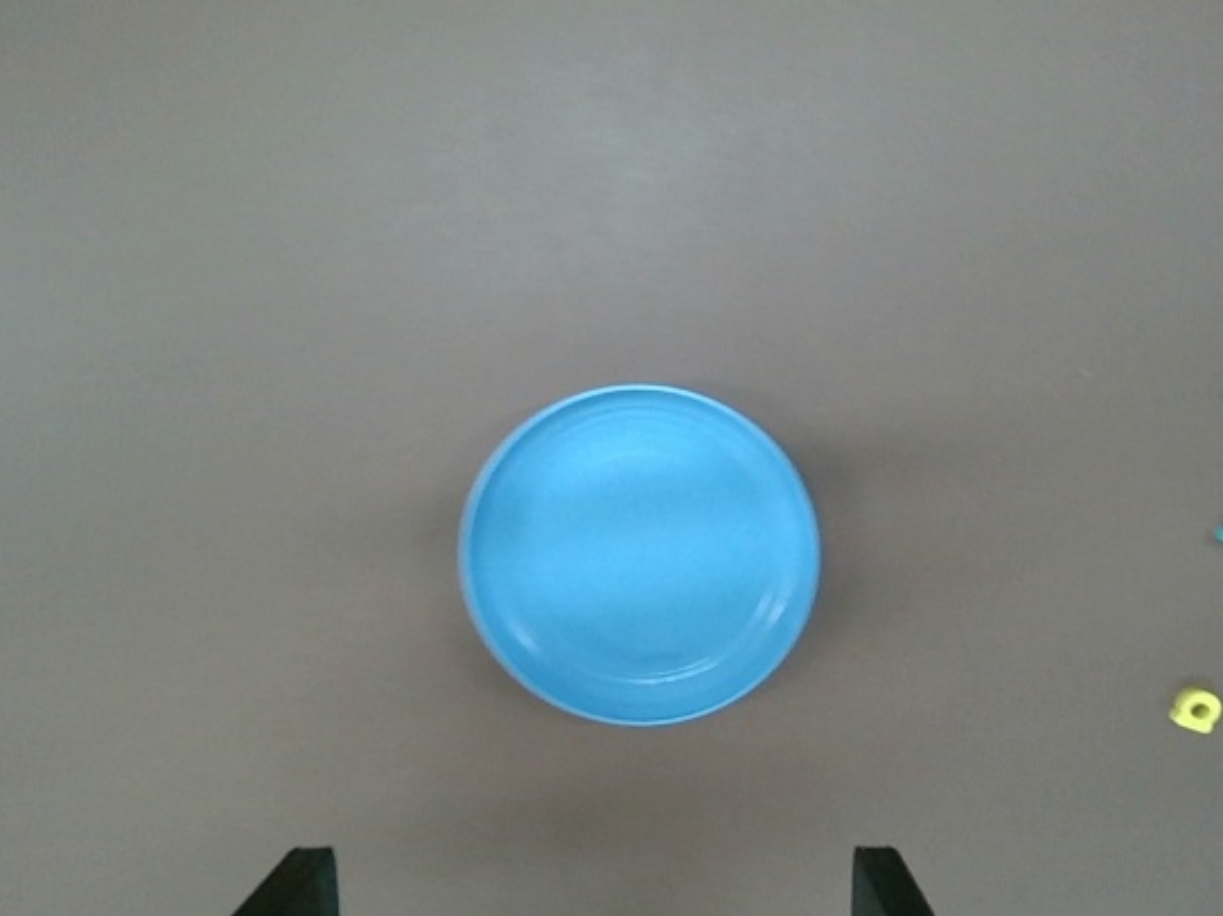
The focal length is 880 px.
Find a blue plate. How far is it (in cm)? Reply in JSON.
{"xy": [641, 542], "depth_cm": 50.0}
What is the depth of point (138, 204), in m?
0.46
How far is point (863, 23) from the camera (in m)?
0.43
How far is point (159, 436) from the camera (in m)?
0.49
